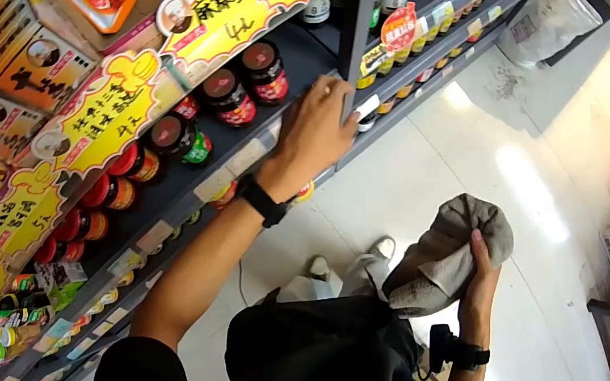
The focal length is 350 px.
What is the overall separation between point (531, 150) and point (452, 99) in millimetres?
487

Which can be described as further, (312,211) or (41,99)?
(312,211)

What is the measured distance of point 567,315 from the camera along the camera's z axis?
1388mm

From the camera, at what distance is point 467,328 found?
1.403ft

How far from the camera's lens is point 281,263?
1.433 m

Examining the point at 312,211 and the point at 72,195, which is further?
the point at 312,211

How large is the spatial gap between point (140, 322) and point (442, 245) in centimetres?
42.3

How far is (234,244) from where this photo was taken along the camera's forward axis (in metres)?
0.374

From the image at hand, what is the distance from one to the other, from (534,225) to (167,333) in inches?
67.61

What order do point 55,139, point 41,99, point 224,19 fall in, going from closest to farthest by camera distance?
point 41,99, point 55,139, point 224,19

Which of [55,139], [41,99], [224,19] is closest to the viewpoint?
[41,99]

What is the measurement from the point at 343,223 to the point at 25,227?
1.296m

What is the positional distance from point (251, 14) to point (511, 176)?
1599 mm

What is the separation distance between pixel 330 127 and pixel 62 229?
444 millimetres

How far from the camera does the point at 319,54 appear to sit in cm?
65.0

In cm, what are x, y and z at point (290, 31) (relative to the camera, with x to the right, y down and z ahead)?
(-2.2, -32.1, 64.9)

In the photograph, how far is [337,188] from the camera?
1.478 metres

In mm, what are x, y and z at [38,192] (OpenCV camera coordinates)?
(-251, -7, 262)

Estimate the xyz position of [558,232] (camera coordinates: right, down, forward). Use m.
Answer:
(1.308, 0.162, 1.435)

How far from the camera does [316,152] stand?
0.393 meters

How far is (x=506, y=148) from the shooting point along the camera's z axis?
4.988 feet

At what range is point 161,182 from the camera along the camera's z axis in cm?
59.2

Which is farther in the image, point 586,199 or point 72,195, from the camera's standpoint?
point 586,199
